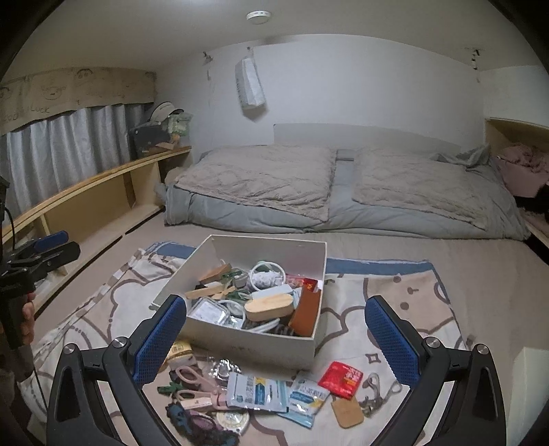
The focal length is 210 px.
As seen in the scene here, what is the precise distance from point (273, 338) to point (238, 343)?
0.07 metres

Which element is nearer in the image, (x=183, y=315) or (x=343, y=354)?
(x=183, y=315)

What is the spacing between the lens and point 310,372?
313 millimetres

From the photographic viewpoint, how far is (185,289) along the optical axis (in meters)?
0.45

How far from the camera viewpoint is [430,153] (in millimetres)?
893

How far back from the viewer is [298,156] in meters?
0.96

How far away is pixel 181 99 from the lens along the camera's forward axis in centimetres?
108.0

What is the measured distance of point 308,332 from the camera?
0.35m

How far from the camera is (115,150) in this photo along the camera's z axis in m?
0.91

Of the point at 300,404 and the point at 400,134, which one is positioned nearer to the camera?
the point at 300,404

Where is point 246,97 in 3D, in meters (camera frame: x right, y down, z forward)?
(-0.154, -0.717, 0.925)

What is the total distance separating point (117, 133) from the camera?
901 mm

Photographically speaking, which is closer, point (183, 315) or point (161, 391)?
point (183, 315)

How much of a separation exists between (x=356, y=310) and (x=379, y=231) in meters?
0.44

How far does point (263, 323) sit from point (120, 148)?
1303 millimetres

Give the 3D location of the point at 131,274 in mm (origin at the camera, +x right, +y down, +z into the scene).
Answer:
(-451, 119, 539)

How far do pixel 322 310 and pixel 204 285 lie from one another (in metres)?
0.27
